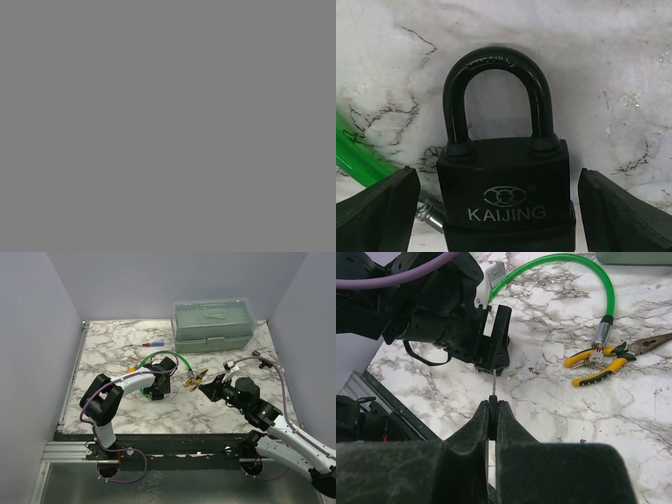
Depth estimate for the black padlock @ [504, 200], please. Use centimetres.
Answer: 13.6
Give the horizontal offset in the image from the fingertips to the black padlock @ [504, 200]. Use centimetres. Positive means left.
Answer: -0.3
